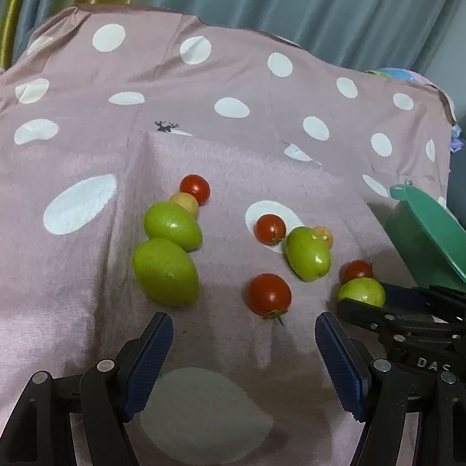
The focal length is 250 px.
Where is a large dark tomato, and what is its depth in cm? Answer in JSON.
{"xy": [268, 295], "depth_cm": 16.2}
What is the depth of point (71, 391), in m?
0.057
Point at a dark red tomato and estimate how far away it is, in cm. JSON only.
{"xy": [192, 185], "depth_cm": 21.3}
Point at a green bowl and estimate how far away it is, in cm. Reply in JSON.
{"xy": [436, 250], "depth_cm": 20.3}
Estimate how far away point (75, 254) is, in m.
0.127
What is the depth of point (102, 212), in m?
0.148
